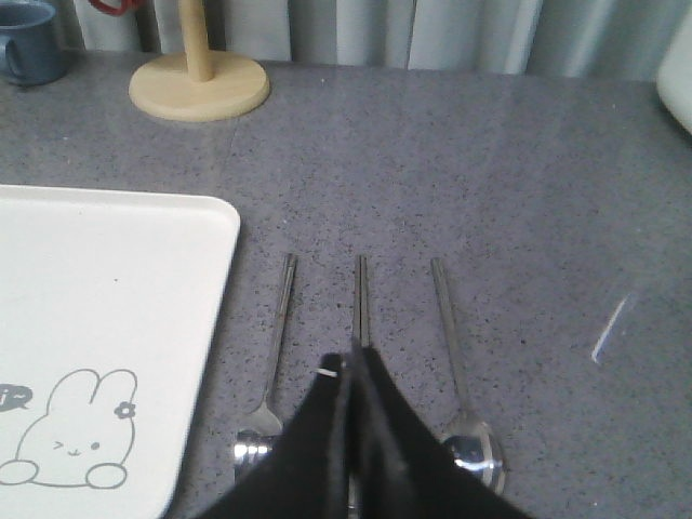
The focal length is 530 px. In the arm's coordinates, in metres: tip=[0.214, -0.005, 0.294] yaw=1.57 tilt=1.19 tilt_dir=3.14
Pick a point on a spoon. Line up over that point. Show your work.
Spoon: at (471, 442)
Spot straight below the gripper: below the image
Gap right in the image ≈ 0.068 m
Gap up in the image ≈ 0.086 m
Image right, in the arm's axes = (cos(yaw), sin(yaw)) = (cos(1.57), sin(1.57)) = (0.001, 1.000)
Image up, in the arm's axes = (-sin(yaw), cos(yaw)) = (-1.000, 0.001)
Move = gap right · image right + gap up · image up = 0.068 · (0.001, 1.000) + 0.086 · (-1.000, 0.001) = (-0.086, 0.068) m
New position = tip + move = (0.214, -0.005) + (-0.086, 0.068) = (0.128, 0.063) m
Length of the move = √((-0.086)² + 0.068²) = 0.110 m
Lined up to begin with (within 0.02 m)? 0.110 ≥ 0.02, so no
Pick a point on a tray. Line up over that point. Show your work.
Tray: at (114, 275)
Spot straight below the gripper: below the image
Gap right in the image ≈ -0.169 m
Gap up in the image ≈ 0.206 m
Image right, in the arm's axes = (cos(yaw), sin(yaw)) = (cos(1.57), sin(1.57)) = (0.001, 1.000)
Image up, in the arm's axes = (-sin(yaw), cos(yaw)) = (-1.000, 0.001)
Move = gap right · image right + gap up · image up = -0.169 · (0.001, 1.000) + 0.206 · (-1.000, 0.001) = (-0.206, -0.169) m
New position = tip + move = (0.214, -0.005) + (-0.206, -0.169) = (0.008, -0.174) m
Length of the move = √((-0.206)² + (-0.169)²) = 0.266 m
Lined up to begin with (within 0.02 m)? 0.266 ≥ 0.02, so no
